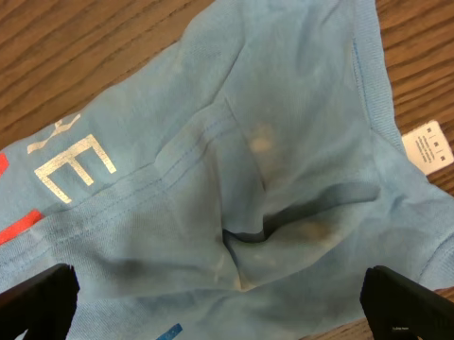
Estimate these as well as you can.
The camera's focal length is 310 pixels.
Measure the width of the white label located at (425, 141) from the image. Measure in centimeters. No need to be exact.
2

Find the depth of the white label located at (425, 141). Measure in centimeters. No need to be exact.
17

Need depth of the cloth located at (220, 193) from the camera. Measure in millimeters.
156

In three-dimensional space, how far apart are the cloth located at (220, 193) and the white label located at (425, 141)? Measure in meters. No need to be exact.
0.12

